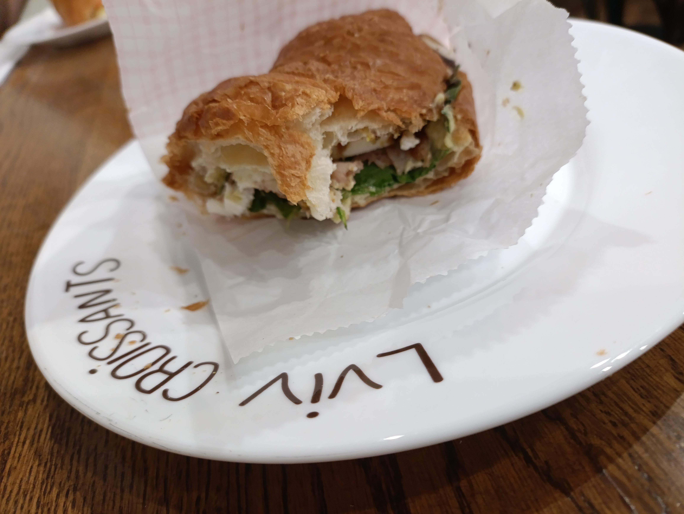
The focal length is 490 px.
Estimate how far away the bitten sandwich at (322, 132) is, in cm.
21.5
